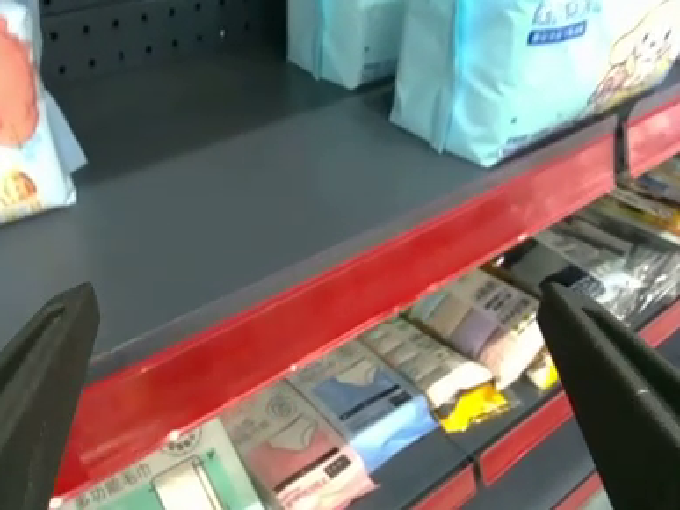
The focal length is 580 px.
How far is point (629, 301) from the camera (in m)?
0.798
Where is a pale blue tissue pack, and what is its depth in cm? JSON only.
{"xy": [515, 67], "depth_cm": 31.6}
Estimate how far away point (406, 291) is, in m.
0.325
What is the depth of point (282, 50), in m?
0.525
